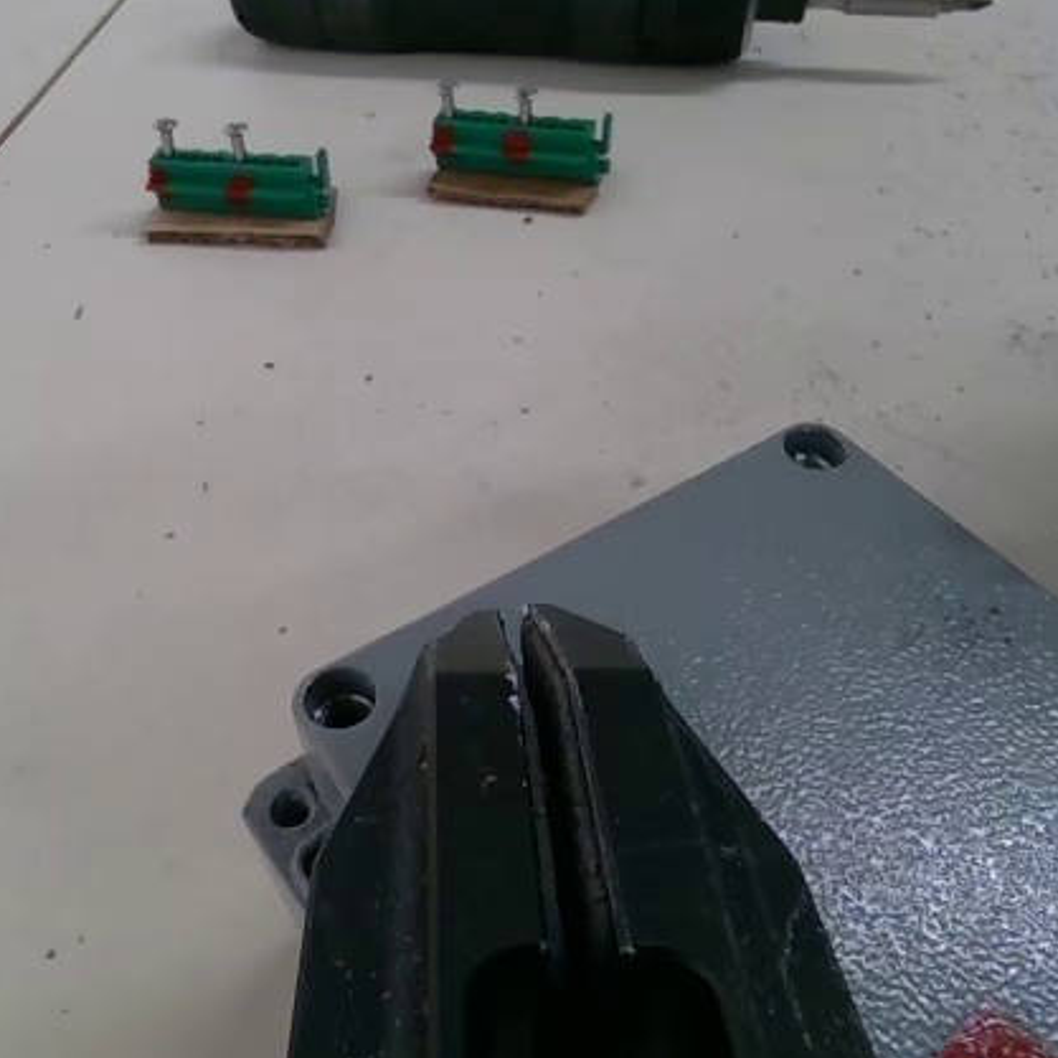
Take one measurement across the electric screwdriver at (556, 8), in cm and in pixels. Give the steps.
Actual size: about 22.7 cm
Opposite edges: (234, 8), (980, 8)
Apparent size = 980 - 234 = 746 px
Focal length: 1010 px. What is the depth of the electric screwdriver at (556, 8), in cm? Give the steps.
Depth = focal length * actual size / apparent size = 1010 * 22.7 / 746 = 30.7 cm
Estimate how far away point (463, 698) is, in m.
0.078
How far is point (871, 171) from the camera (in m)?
0.269
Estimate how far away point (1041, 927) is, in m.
0.089
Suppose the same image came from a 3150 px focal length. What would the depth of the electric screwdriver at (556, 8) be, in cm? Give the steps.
Depth = focal length * actual size / apparent size = 3150 * 22.7 / 746 = 95.9 cm
